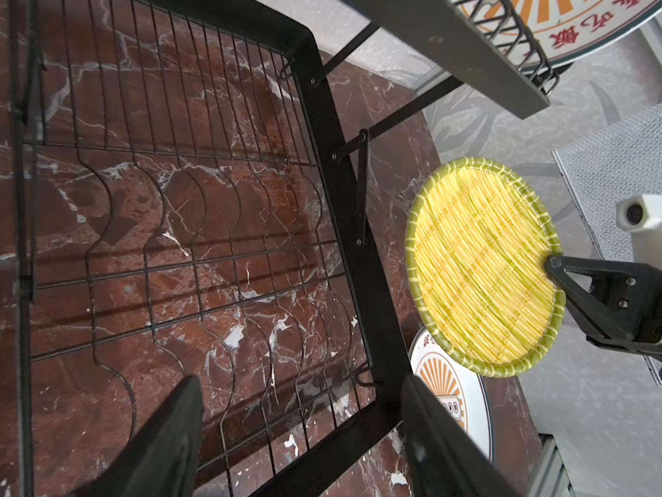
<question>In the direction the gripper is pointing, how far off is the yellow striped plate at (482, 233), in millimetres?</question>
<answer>190 mm</answer>
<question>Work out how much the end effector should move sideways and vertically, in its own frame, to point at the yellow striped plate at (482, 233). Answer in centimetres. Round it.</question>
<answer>right: 16 cm / down: 6 cm</answer>
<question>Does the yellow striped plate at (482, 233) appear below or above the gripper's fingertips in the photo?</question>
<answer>above</answer>
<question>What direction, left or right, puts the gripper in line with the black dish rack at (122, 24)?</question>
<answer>left</answer>
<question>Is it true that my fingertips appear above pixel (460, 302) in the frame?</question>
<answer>no</answer>
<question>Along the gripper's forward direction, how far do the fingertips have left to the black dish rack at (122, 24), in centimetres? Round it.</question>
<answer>29 cm</answer>
